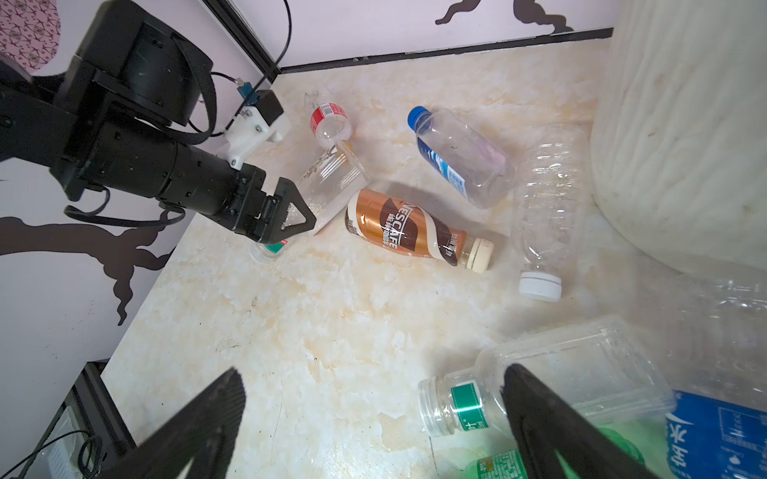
Is the claim 'the green bottle at [501, 461] is not on the right side of the photo' correct?

no

Would a student be correct in claiming the camera is closer to the blue-capped bottle at [472, 163] than to the frosted red-capped bottle at [328, 120]?

yes

Relative to the frosted red-capped bottle at [328, 120], does the blue-capped bottle at [472, 163] belong to the background or the foreground of the shot?

the foreground

Were the wrist camera rolled upside down about its lens axis, would the green bottle at [501, 461] show up to the left or right of the frosted red-capped bottle at [328, 120]?

left

If something is placed just left of the frosted red-capped bottle at [328, 120] in the picture, is it on the side of the frosted red-capped bottle at [328, 120] that faces the blue-capped bottle at [472, 163]?

no

